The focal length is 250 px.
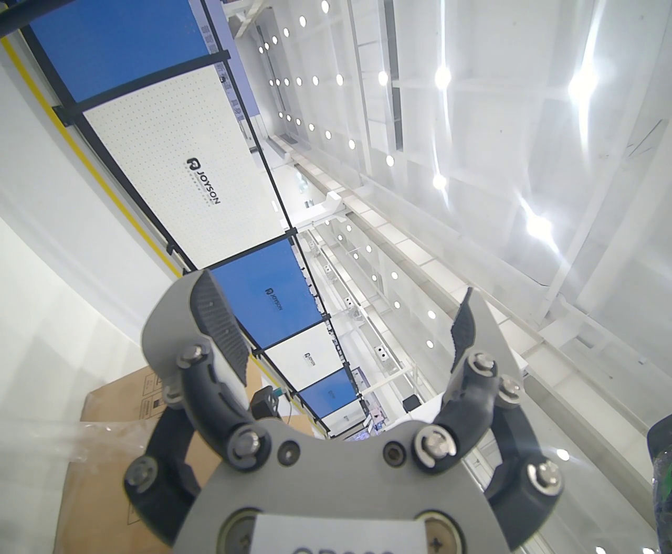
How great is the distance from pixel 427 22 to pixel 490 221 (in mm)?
3538

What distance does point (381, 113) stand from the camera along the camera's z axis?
5481mm

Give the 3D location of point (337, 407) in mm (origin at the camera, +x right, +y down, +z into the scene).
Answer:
(-92, 2693, 5107)

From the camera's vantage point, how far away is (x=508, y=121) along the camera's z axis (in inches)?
146.89

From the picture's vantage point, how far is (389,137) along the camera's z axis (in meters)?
5.682

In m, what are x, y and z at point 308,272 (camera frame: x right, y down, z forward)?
(-0.425, -0.068, 3.233)

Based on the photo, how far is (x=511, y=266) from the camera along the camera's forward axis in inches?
189.80

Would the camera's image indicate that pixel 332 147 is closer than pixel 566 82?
No

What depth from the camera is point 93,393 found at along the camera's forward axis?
1.149 ft

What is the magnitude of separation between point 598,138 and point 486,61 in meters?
1.889

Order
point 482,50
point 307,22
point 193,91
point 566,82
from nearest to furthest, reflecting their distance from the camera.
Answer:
point 193,91
point 566,82
point 482,50
point 307,22

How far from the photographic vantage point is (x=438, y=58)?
152.29 inches

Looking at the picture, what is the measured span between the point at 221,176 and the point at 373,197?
19.685 ft

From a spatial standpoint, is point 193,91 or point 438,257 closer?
point 193,91

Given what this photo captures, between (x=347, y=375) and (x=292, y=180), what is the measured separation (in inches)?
253.05

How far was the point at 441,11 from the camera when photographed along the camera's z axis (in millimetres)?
3369

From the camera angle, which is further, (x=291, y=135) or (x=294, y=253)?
(x=291, y=135)

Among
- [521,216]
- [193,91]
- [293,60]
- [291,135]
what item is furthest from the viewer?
[291,135]

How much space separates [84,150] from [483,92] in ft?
16.400

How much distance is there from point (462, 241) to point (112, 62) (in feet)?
19.141

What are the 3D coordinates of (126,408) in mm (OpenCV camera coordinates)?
(-291, 177, 319)

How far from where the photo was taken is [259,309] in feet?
10.236

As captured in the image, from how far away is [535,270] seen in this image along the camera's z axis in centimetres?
453.8
